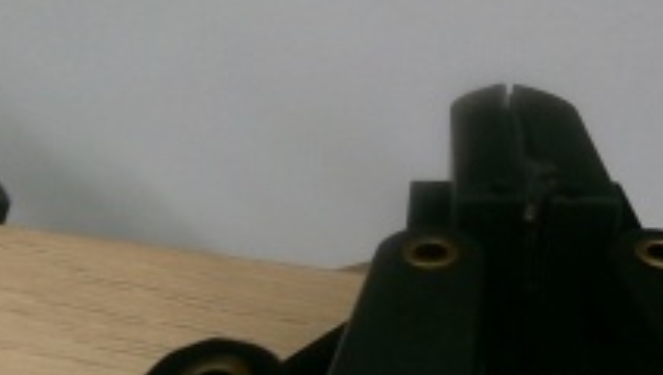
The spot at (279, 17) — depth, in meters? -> Around 0.31 meters
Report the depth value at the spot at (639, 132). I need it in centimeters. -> Around 25 centimeters
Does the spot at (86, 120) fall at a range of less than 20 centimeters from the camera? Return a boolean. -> False
